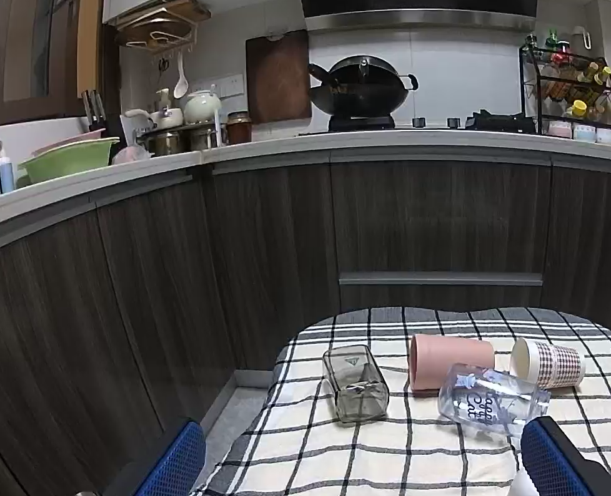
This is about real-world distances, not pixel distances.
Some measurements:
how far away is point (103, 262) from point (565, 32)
176.4 cm
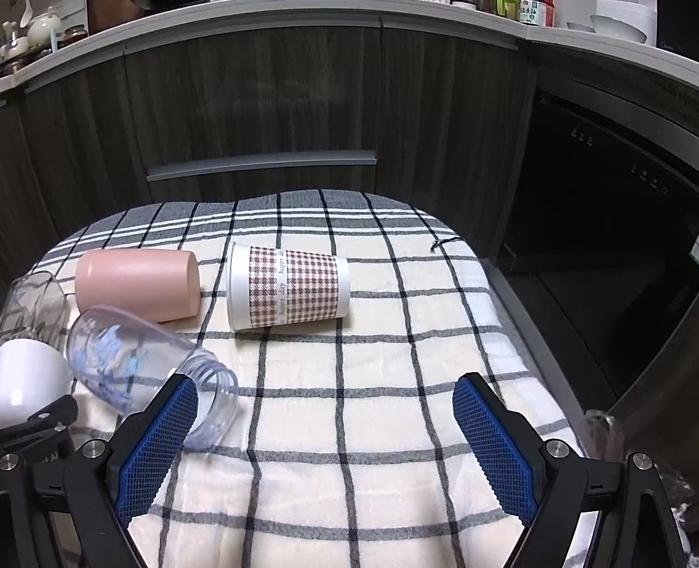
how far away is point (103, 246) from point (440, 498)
48.1 cm
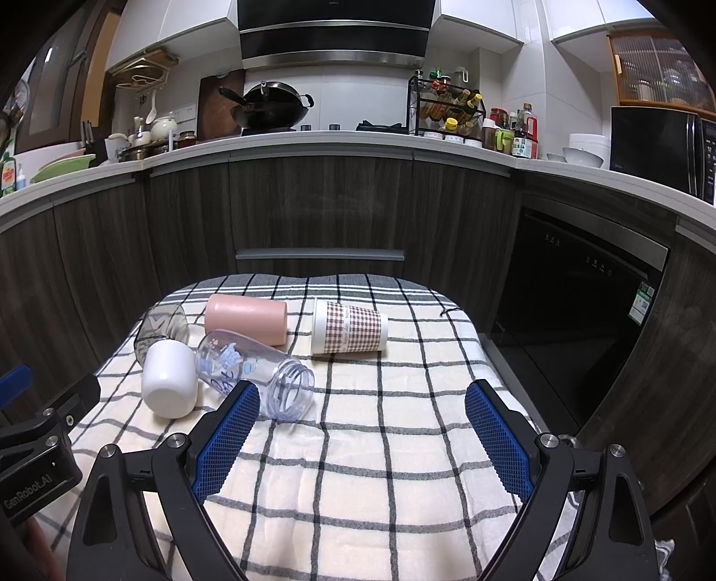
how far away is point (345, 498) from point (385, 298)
36.9 cm
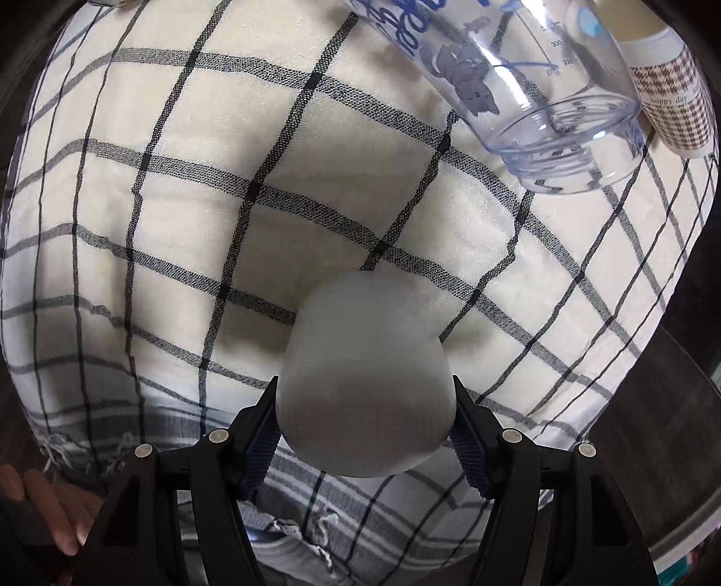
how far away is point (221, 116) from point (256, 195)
4.0 cm
